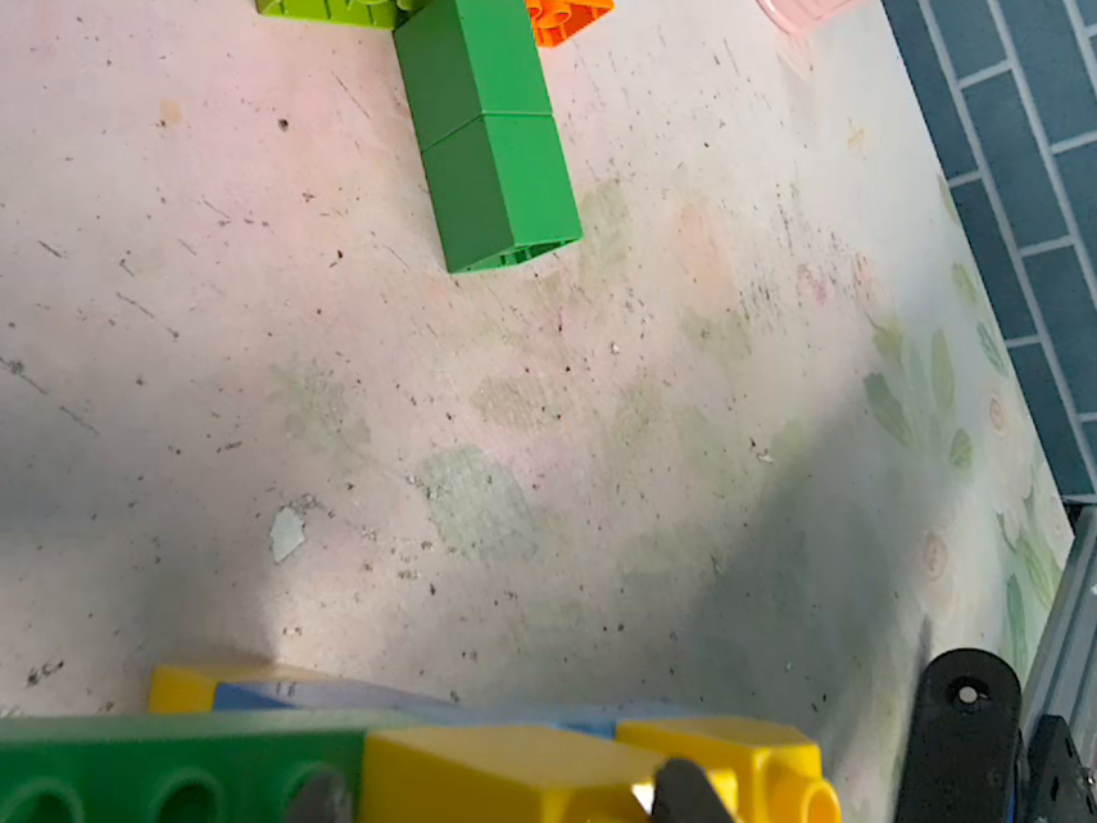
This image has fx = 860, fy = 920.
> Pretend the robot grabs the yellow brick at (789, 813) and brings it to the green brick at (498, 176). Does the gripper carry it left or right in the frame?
left
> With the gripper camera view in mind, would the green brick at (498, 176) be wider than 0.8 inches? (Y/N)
Y
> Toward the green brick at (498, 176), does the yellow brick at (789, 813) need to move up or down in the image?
up
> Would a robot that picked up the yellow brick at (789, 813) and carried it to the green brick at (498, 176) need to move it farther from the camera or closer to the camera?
farther
